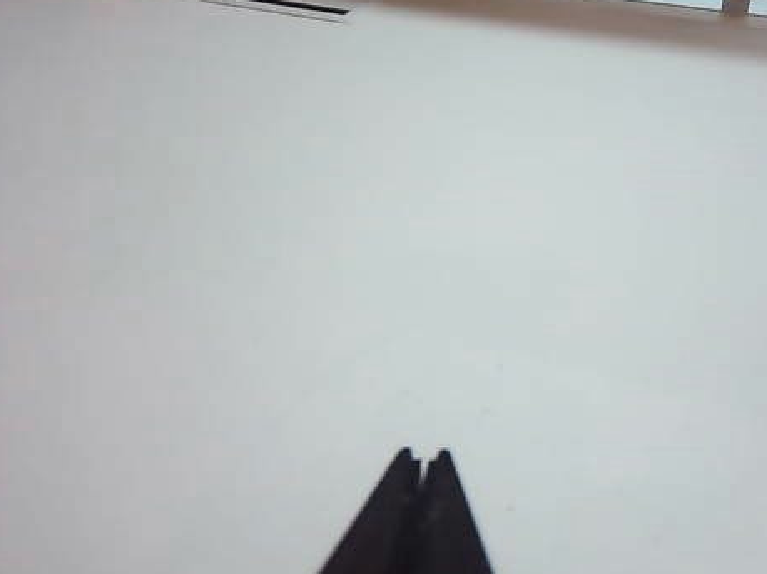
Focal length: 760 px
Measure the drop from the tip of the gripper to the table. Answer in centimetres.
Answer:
14.2 centimetres
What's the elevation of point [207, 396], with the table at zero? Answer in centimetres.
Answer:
0.0 centimetres
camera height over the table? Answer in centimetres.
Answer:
22.5 centimetres
